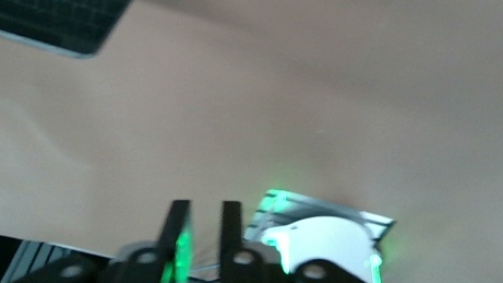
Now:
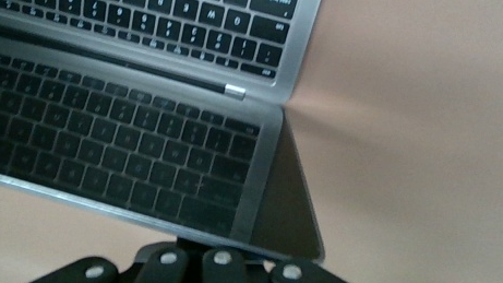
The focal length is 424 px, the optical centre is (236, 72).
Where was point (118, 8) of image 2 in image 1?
out of view
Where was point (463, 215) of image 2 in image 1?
[309, 45]
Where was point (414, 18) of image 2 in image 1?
out of view
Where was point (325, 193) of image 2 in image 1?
[203, 25]
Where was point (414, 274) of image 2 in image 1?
[274, 92]
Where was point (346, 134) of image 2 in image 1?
out of view
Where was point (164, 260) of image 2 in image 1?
on the gripper
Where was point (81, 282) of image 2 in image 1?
on the gripper
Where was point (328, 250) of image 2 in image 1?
[209, 72]
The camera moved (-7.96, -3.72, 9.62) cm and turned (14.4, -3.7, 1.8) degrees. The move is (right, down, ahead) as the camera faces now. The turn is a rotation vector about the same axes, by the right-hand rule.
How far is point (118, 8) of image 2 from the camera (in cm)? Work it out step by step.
Match in image 1: out of view, so can't triangulate
Depth by eye ≈ 30.7 cm
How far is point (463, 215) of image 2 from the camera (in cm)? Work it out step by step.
Match in image 1: (309, 45)
Lens distortion: small
With the camera's turn undone = (309, 45) rotated by (-14.4, 3.7, -1.8) degrees = (340, 150)
Shift in x = 340 - 463 = -123 px
Pixels from centre = 340 - 236 = 104 px
Depth = (focal length * move right - pixels from centre * move ahead) / shift = (424 * (-7.96) - 104 * 9.62) / (-123) = (-3375.04 - 1000.48) / (-123) = -4375.52 / (-123) = 35.6 cm
